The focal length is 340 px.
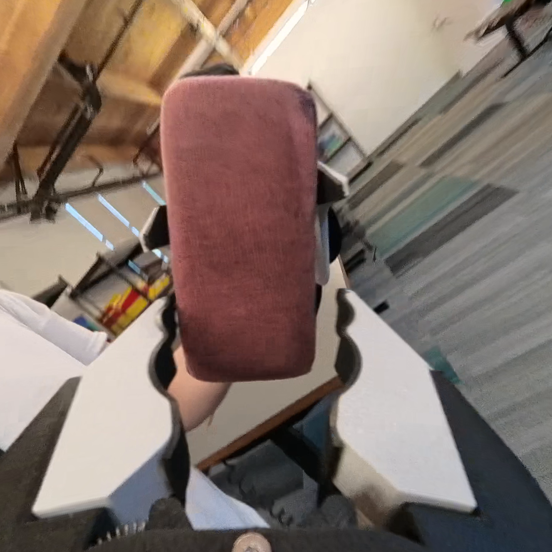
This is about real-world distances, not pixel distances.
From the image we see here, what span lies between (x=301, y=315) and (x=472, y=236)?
2.542 meters

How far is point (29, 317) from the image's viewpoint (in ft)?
1.413

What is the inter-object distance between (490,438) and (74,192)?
4.863 metres

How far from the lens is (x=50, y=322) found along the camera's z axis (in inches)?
17.96

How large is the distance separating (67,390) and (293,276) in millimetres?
76

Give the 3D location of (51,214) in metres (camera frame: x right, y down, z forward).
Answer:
(-2.450, -0.620, 3.621)

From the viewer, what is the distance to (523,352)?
1377 millimetres

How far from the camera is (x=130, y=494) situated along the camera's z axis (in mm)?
57

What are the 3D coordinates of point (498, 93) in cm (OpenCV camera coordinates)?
(249.0, -198.0, 431.5)

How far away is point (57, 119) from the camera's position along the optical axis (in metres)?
4.261

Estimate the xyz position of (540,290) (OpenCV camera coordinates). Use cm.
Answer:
(117.0, 9.0, 157.5)

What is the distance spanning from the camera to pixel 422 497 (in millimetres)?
58

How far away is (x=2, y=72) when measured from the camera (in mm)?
2519

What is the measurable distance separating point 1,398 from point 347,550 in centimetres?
37.8

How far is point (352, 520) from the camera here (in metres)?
0.058

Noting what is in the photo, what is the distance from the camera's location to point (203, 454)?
89.8cm
